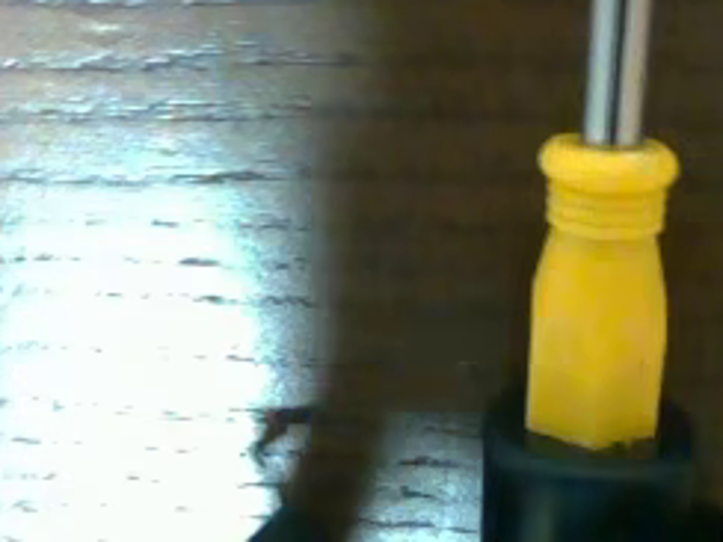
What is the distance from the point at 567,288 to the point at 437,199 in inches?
0.63

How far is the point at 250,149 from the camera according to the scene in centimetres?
8.7

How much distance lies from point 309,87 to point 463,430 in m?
0.04

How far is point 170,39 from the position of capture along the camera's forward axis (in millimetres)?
85

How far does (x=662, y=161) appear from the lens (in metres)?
0.07

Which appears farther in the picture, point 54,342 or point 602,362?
point 54,342

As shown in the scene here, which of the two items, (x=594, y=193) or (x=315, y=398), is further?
(x=315, y=398)

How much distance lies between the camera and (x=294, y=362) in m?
0.10

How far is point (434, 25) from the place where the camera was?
81 mm

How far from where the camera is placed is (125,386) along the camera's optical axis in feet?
0.32

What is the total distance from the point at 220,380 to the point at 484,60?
0.132ft

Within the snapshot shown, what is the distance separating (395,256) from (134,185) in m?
0.02

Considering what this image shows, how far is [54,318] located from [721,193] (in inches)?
2.50

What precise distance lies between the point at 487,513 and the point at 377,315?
0.02m

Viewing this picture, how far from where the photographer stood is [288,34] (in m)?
0.08

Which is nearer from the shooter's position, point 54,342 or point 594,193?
point 594,193

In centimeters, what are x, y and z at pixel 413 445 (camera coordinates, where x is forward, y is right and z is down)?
(9.6, 0.5, 1.7)

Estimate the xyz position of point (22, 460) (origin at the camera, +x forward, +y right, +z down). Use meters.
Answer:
(0.103, -0.034, 0.019)

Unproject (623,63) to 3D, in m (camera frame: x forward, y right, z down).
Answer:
(0.077, 0.022, -0.017)

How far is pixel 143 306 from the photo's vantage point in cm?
9.5

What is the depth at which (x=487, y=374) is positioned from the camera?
0.09 metres
